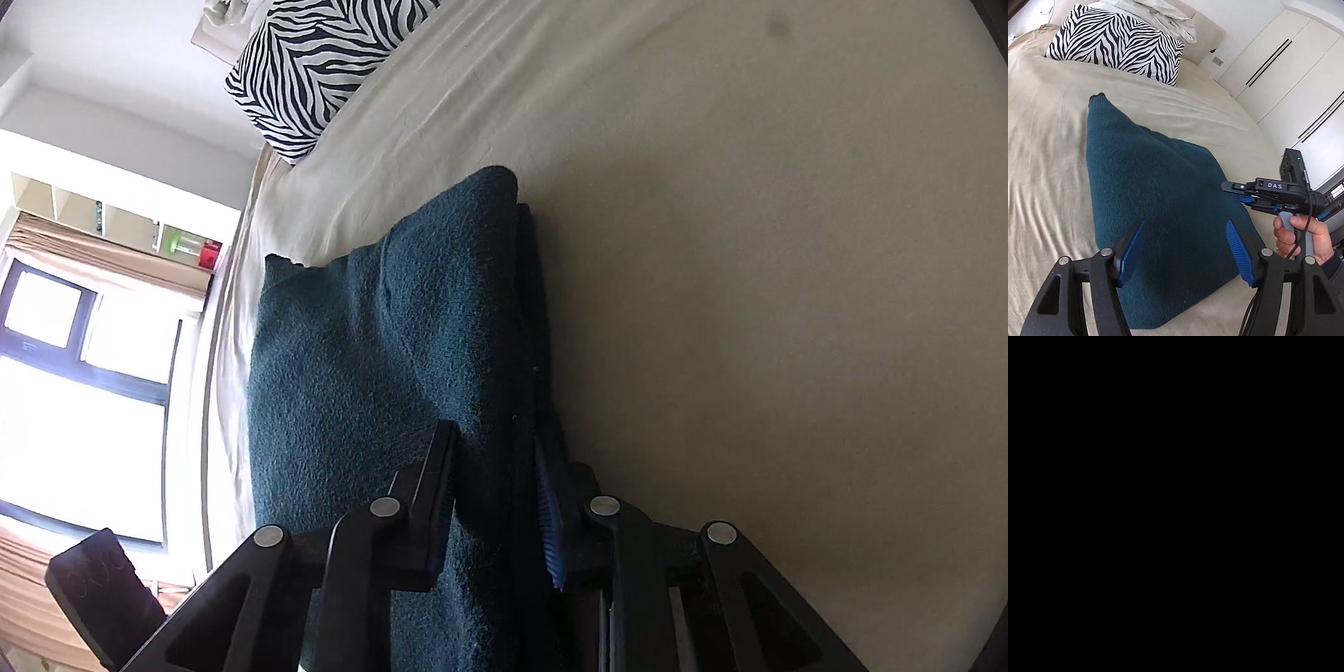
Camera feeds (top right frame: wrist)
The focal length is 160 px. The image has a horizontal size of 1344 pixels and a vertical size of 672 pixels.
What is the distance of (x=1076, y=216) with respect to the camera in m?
0.17

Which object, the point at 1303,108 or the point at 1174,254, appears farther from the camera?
the point at 1303,108

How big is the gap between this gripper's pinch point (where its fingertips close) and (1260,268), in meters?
0.08

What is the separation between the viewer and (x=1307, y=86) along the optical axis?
1101mm

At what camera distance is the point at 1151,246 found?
0.16 m

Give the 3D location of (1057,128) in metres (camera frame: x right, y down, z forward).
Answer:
(-0.213, -0.073, 0.218)

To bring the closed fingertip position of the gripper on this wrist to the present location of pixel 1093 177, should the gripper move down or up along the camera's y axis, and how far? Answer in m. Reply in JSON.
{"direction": "up", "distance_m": 0.032}

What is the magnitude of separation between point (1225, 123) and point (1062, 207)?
653mm

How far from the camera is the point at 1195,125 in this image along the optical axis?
0.48 m

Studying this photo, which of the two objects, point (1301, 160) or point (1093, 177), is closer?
point (1093, 177)

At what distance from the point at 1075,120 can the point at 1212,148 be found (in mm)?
356

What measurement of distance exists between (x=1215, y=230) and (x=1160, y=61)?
0.64 m

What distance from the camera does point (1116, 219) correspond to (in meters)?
0.16

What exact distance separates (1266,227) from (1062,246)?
1.438 feet

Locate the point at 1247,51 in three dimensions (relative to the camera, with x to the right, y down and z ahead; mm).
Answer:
(928, -1617, 1563)

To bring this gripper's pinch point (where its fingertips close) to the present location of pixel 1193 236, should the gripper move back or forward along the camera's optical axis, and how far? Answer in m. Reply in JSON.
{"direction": "forward", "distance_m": 0.071}

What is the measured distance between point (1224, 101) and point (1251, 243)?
3.256ft

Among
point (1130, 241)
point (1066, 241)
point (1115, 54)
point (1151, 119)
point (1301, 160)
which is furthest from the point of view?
point (1115, 54)

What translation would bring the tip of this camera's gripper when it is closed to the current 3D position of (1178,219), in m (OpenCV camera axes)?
(-0.005, 0.024, 0.070)

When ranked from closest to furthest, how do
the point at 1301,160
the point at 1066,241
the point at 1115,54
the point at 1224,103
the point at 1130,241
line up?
the point at 1130,241, the point at 1066,241, the point at 1301,160, the point at 1115,54, the point at 1224,103

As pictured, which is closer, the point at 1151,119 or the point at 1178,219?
the point at 1178,219

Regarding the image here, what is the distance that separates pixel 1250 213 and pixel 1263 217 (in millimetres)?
63

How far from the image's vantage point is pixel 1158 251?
0.540ft

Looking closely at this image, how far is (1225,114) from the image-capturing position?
0.74m

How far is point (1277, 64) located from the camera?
4.261ft

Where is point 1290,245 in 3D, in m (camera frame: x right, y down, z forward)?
(0.184, 0.123, 0.182)

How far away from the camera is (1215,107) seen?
0.73 metres
